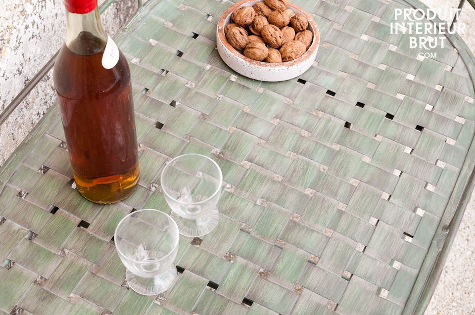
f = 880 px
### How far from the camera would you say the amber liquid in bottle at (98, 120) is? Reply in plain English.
Roughly 88.5 cm from the viewpoint.

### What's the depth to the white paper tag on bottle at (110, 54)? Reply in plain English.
Looks like 86.2 cm.

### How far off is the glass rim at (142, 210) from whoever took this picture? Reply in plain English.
Roughly 93.4 cm.

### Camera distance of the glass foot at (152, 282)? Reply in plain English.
Its depth is about 93.4 cm.

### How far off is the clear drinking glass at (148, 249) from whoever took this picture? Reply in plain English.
Estimated at 93.9 cm.

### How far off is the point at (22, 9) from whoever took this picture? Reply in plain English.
122.7 cm from the camera.

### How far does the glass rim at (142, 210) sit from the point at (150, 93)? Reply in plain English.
I'd say 21.1 cm.

